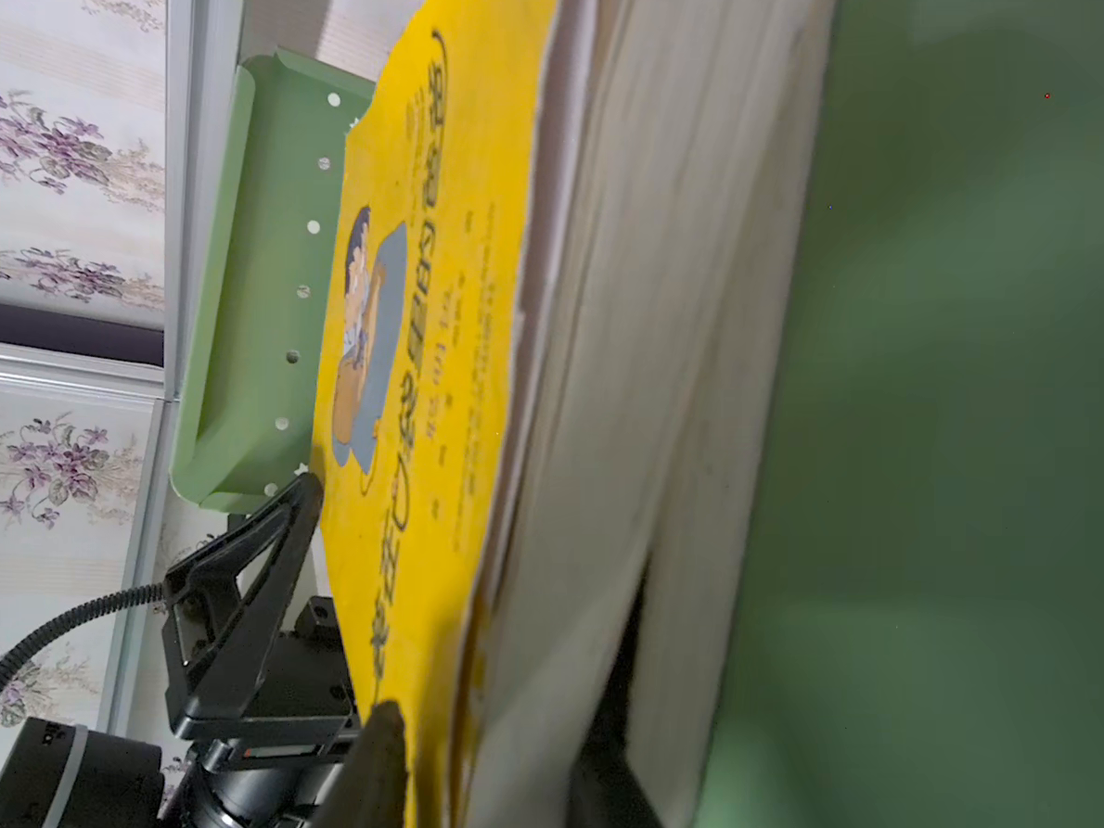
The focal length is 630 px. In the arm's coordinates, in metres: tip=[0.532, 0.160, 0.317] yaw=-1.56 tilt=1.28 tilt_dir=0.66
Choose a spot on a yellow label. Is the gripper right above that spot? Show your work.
Yellow label: at (402, 591)
Where the gripper would land: (471, 732)
Gap right in the picture ≈ -0.011 m
Gap up in the picture ≈ 0.020 m
Picture right, in the arm's axes = (cos(yaw), sin(yaw)) = (cos(-1.56), sin(-1.56)) = (0.011, -1.000)
Picture up, in the arm's axes = (-sin(yaw), cos(yaw)) = (1.000, 0.011)
Move = gap right · picture right + gap up · picture up = -0.011 · (0.011, -1.000) + 0.020 · (1.000, 0.011) = (0.020, 0.011) m
Target = tip + move = (0.532, 0.160) + (0.020, 0.011) = (0.552, 0.171) m
Distance to move = √(0.020² + 0.011²) = 0.023 m
Lined up (within 0.02 m)? 0.023 ≥ 0.02, so no
